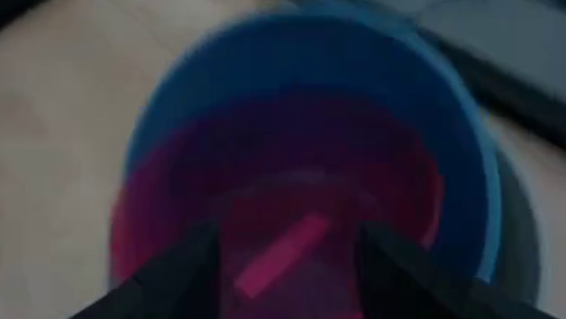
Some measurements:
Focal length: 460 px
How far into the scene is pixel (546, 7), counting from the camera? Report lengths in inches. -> 51.5 in
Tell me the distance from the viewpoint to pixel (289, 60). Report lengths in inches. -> 8.4 in
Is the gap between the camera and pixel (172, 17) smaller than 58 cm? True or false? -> True
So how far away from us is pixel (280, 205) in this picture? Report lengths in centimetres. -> 22.5 cm
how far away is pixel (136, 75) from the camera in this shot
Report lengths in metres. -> 0.368 m
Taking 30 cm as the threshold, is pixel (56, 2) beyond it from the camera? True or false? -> True
